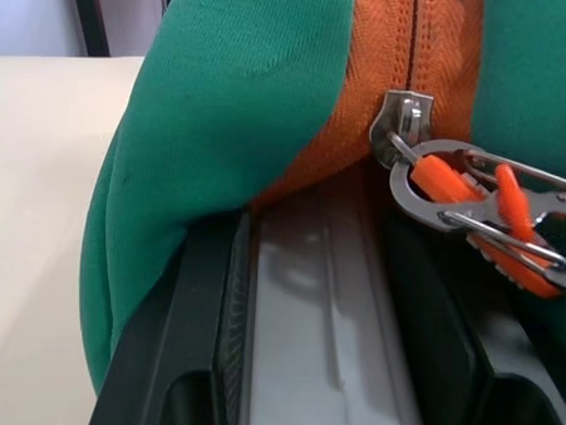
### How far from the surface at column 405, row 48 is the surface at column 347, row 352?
5cm

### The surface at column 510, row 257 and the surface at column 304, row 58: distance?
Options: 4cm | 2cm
4cm

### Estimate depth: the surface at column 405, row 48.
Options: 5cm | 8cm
8cm

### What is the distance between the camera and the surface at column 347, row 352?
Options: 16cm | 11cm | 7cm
7cm

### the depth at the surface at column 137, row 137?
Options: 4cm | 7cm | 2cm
7cm

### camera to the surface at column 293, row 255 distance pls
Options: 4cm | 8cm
8cm

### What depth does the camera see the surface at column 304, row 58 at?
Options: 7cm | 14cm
7cm

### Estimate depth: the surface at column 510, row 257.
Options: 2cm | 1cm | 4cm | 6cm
6cm

